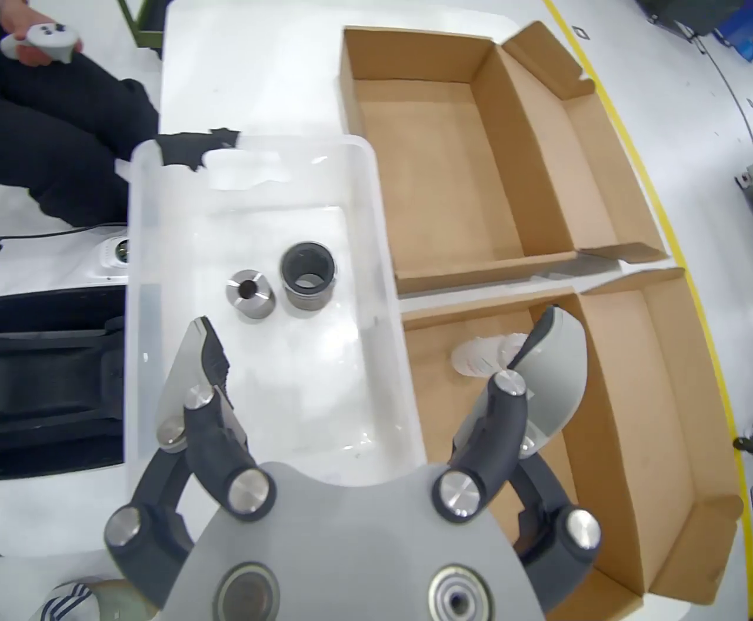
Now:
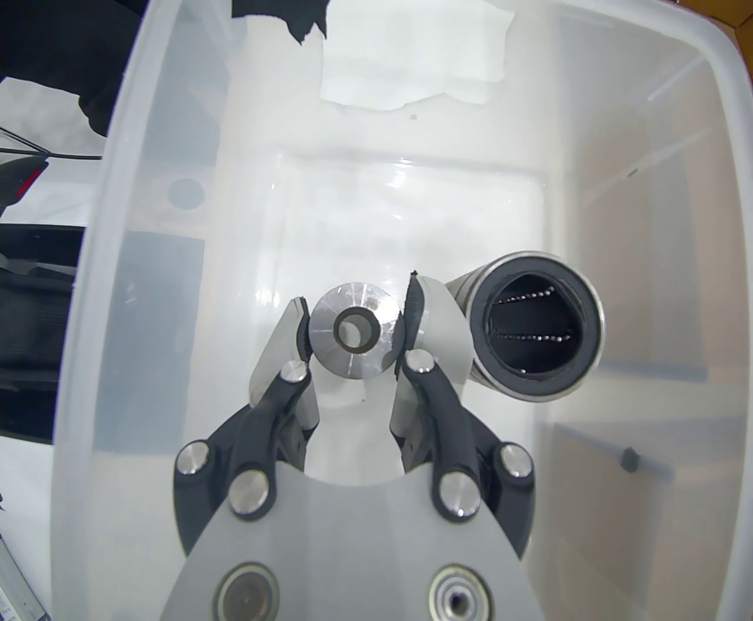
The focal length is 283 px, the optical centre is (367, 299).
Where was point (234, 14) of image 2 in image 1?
[164, 164]
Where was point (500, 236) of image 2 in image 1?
[325, 238]
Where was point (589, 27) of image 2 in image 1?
[309, 150]
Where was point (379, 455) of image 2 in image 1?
[277, 361]
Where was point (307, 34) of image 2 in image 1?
[198, 168]
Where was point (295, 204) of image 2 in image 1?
[210, 241]
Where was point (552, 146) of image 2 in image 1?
[336, 190]
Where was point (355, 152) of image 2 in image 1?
[239, 209]
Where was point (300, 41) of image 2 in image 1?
[194, 170]
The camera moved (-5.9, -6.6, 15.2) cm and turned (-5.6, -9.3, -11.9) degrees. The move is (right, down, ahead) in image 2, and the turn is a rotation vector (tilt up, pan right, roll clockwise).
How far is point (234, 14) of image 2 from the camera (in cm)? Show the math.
Same point in image 1: (164, 164)
Lens distortion: too large to triangulate
Depth ≈ 9.4 cm
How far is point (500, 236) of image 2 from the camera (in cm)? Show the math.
Same point in image 1: (325, 238)
Lens distortion: small
Corrected for the turn = (325, 238) rotated by (5.6, 9.3, 11.9) degrees = (387, 206)
Disparity in x = 387 - 500 = -113 px
Pixels from centre = 387 - 367 = 20 px
Depth = (focal length · move right - pixels from centre · move ahead) / disparity = (283 · (-5.9) - 20 · 15.2) / (-113) = (-1669.7 - 304) / (-113) = -1973.7 / (-113) = 17.5 cm
